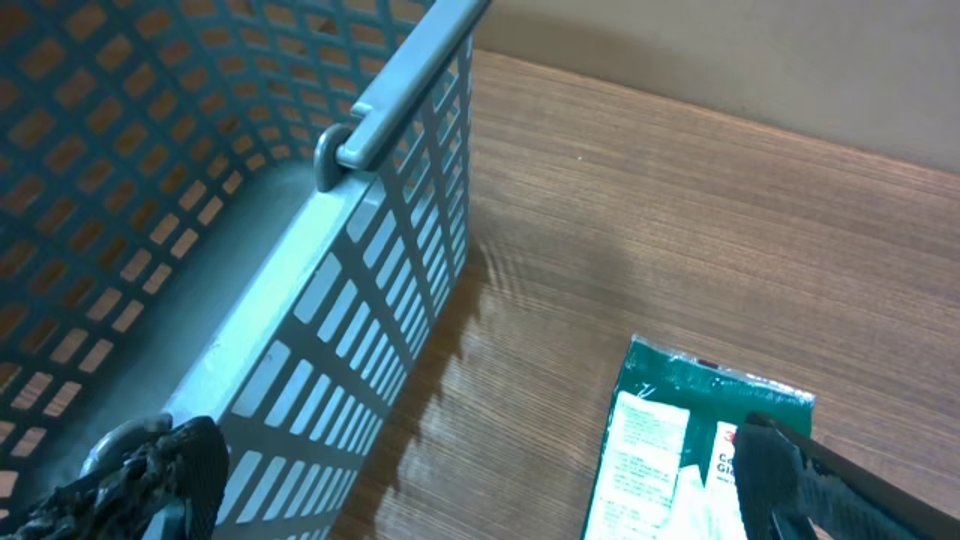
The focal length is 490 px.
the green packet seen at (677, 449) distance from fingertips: 30 cm
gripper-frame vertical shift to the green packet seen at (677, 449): down by 19 cm
